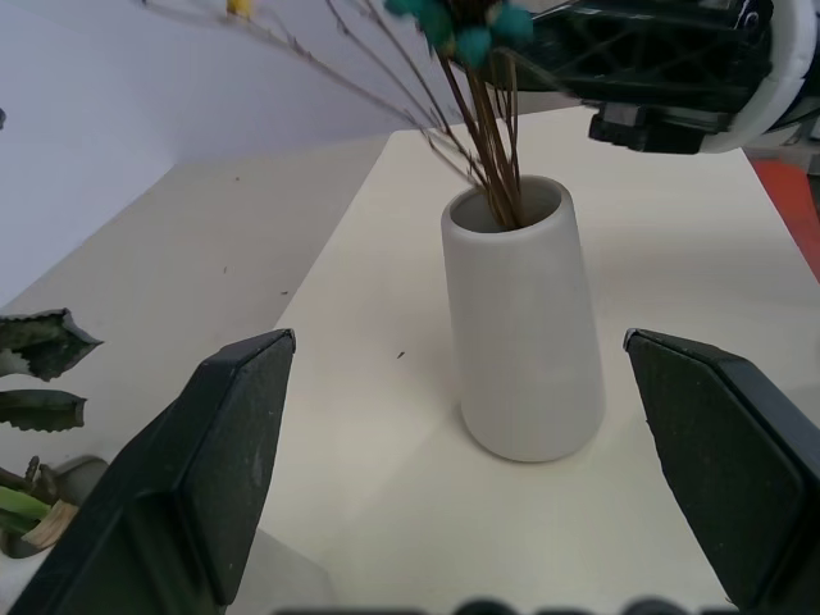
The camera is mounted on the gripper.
<question>What is the depth value of the stubby vase (cm)? Just the number.</question>
<answer>22</answer>
<question>Before the grasp: does the stubby vase fit within a 3 cm grip aperture? Yes or no?</question>
<answer>no</answer>
